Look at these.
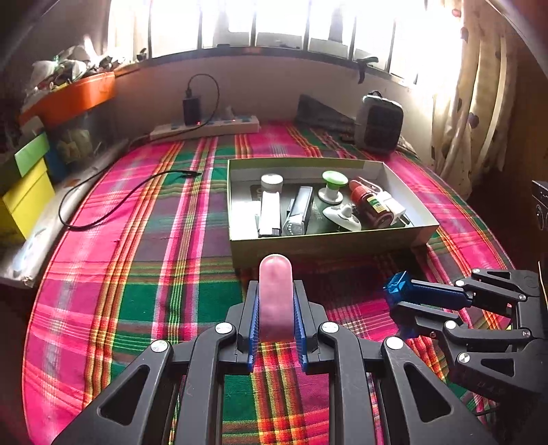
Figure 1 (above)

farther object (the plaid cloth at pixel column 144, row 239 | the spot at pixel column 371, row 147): The spot at pixel column 371, row 147.
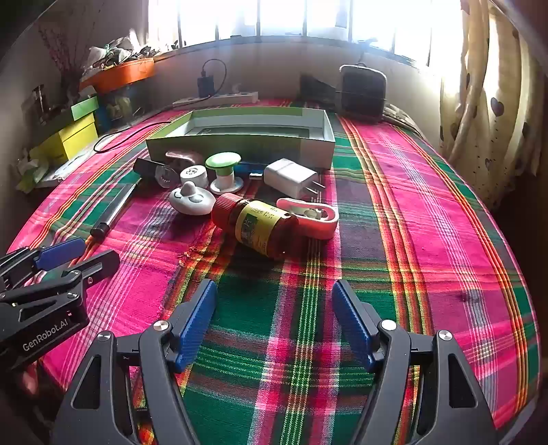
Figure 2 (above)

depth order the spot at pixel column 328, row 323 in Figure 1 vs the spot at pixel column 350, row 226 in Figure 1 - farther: The spot at pixel column 350, row 226 in Figure 1.
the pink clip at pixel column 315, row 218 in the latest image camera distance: 0.157 meters.
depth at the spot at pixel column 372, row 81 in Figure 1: 0.464 meters.
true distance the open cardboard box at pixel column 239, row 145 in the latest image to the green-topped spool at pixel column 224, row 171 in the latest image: 0.057 meters.
